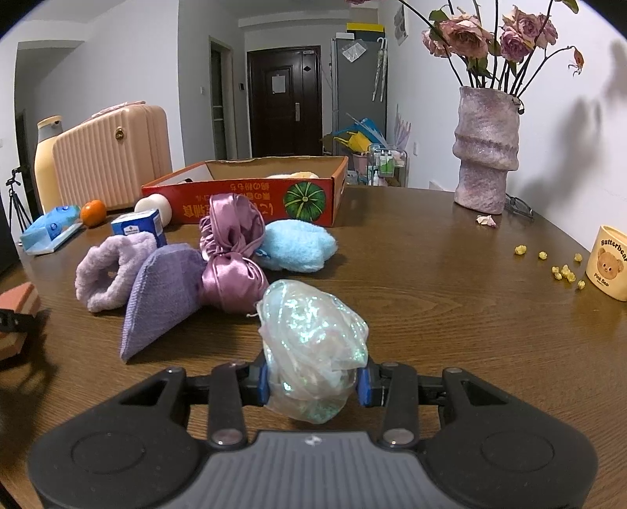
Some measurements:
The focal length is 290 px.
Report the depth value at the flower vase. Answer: Around 0.415 meters.
